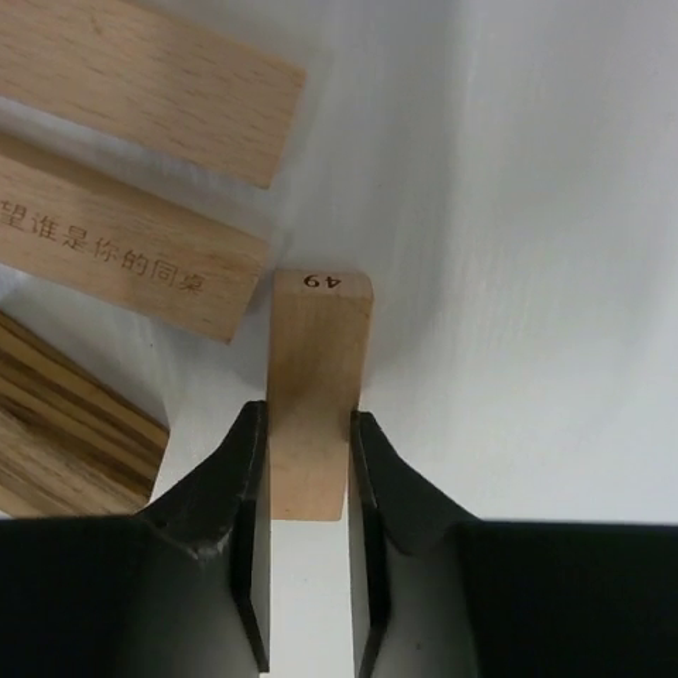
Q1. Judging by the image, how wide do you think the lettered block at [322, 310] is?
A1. Roughly 0.022 metres.

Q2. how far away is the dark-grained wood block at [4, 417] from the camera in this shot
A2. Close to 0.127 metres.

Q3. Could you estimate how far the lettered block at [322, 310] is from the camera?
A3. About 0.127 metres from the camera.

